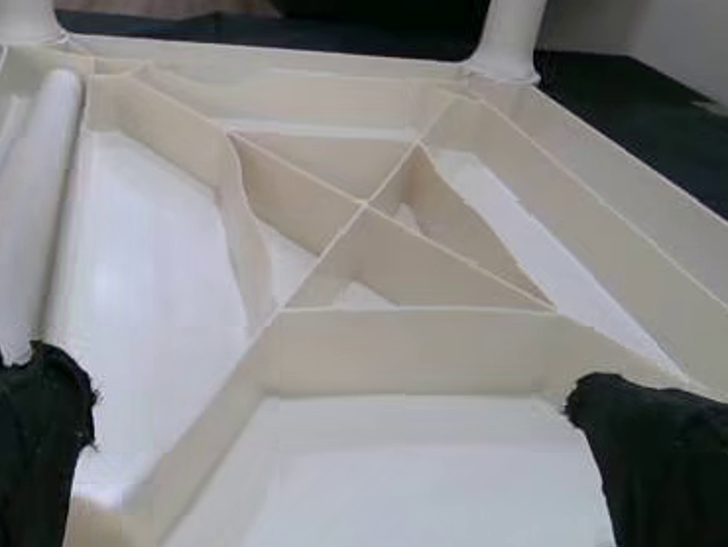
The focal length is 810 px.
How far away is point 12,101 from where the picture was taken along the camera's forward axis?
1.458 feet

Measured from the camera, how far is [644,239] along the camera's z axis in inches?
13.86

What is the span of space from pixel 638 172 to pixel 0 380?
38.1 cm

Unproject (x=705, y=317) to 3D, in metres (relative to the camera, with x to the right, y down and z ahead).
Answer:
(0.123, 0.016, 0.302)

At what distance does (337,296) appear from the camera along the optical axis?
1.031ft

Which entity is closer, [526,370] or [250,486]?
[250,486]

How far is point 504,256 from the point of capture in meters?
0.322

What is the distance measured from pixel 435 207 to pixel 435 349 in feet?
0.449

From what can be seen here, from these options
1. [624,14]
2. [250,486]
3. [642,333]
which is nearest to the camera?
[250,486]

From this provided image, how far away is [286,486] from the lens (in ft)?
0.684

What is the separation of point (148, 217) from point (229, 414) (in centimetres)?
15.1

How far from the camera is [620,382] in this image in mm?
103

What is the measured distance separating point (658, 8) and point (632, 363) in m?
0.647

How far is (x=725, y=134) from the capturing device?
2.080ft

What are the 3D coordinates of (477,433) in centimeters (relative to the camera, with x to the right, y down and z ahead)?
(3.4, 4.9, 24.5)

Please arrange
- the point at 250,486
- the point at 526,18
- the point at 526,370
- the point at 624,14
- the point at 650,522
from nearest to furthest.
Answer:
the point at 650,522
the point at 250,486
the point at 526,370
the point at 526,18
the point at 624,14

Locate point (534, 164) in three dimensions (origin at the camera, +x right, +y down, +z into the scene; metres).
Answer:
(0.091, -0.059, 0.446)

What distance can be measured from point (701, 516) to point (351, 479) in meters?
0.145

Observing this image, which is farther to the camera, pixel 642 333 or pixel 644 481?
pixel 642 333

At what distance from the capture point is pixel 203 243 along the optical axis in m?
0.327

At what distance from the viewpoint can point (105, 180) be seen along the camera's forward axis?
1.230 feet

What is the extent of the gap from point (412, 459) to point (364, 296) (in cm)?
10.2

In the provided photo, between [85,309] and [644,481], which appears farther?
[85,309]
